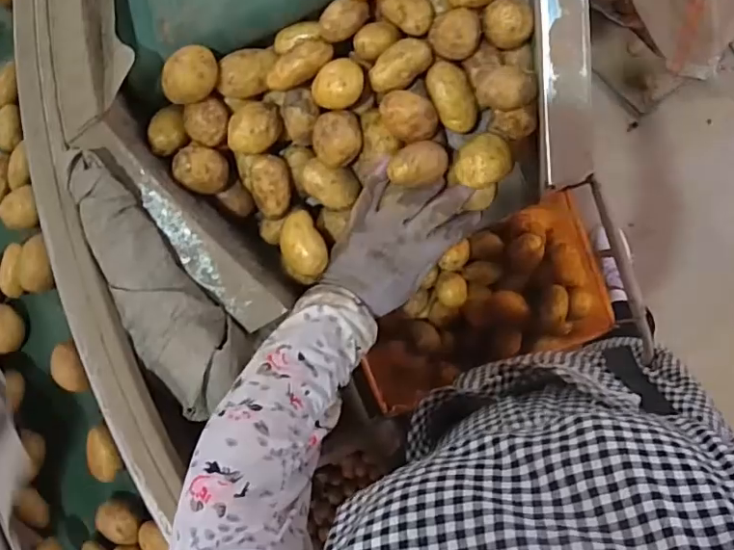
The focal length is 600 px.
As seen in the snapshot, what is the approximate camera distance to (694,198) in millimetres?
1243

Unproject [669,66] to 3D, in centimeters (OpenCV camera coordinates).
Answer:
(67.8, -50.7, 120.1)

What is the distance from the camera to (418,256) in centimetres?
54.6

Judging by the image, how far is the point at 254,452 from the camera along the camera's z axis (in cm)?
38.9

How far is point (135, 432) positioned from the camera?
1.494 ft

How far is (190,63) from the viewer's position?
48.5 centimetres

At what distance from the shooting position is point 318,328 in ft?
1.65

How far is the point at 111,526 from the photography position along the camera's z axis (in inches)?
18.97

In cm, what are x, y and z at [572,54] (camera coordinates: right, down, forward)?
(15.7, -18.3, 43.9)

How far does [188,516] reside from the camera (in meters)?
0.34

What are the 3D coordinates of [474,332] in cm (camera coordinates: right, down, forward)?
(14.9, 8.0, 81.7)

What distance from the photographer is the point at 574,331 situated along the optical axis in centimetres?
76.3
